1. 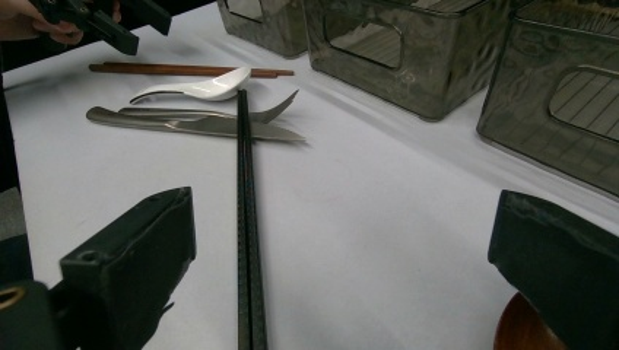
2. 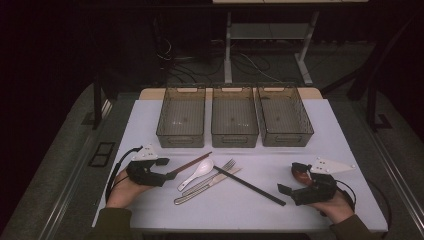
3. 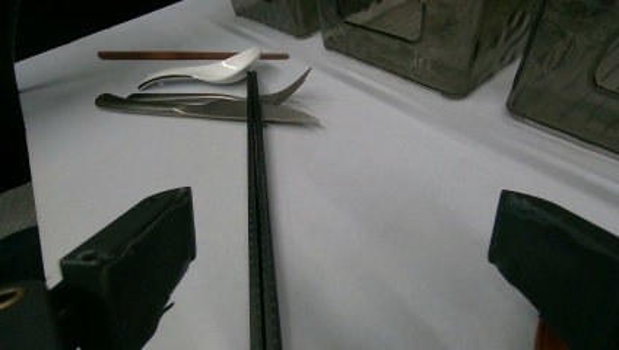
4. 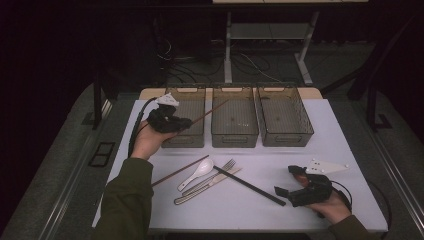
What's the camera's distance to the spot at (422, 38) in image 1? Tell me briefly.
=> It's 202 mm away.
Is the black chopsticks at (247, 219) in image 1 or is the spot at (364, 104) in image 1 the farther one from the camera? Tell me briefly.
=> The spot at (364, 104) in image 1 is the more distant one.
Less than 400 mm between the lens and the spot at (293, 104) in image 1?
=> Yes
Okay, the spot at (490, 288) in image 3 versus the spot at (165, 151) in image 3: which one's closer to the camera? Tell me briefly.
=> The nearer one is the spot at (490, 288) in image 3.
